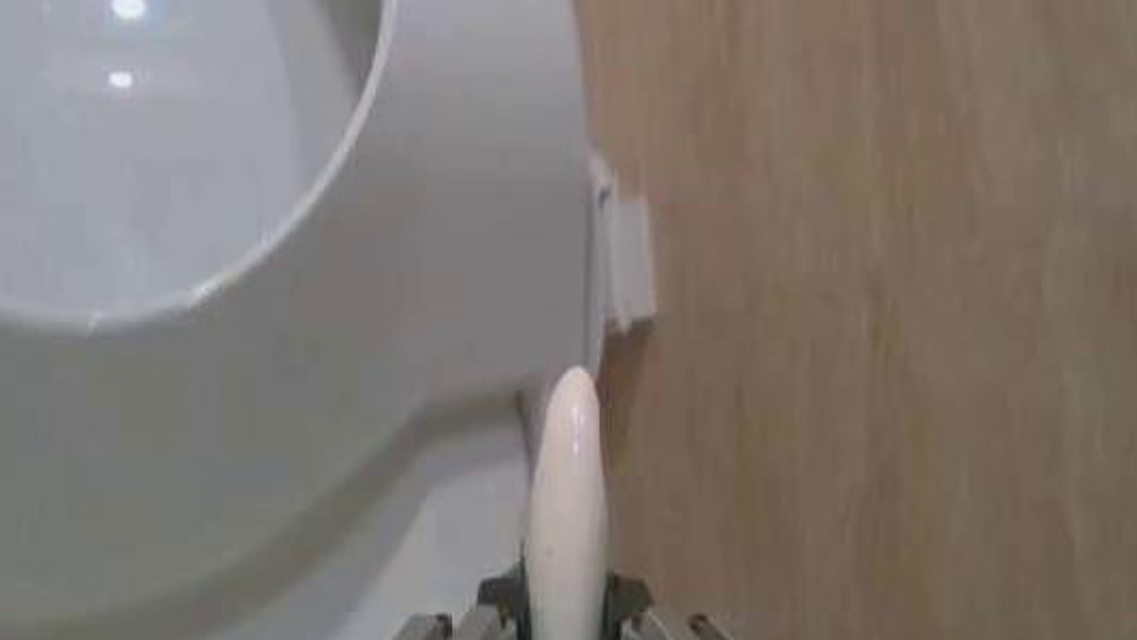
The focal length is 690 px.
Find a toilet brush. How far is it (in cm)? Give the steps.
Position in the image: (566, 515)
Opposite edges: (530, 523), (606, 523)
Apparent size = 606 - 530 = 76 px
Physical size ~ 2.0 cm
Distance = focal length * physical size / apparent size = 690 * 2.0 / 76 = 18.2 cm
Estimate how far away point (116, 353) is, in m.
0.196
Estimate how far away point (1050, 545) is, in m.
0.427
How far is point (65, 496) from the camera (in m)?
0.195
